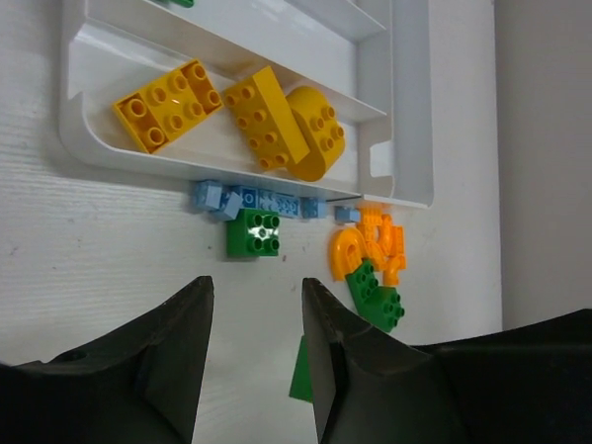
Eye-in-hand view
With a horizontal ruler's zero at the left edge of the photo, which has the larger reading, the yellow lego at x=158, y=113 or the green lego at x=252, y=232?
=> the green lego
A curtain is lowered over the photo from its top edge. Which of the green lego at x=252, y=232 or the yellow lego at x=158, y=113 gets covered first?
=> the yellow lego
Approaching the green lego at x=252, y=232 to sweep it over to the yellow lego at x=158, y=113: come at it from the left or right, in camera terms?
=> right
Reading the photo as a north-up map, which of the green lego at x=252, y=232 or the yellow brick at x=313, y=114 would you reach first when walking in from its southern edge?
=> the green lego
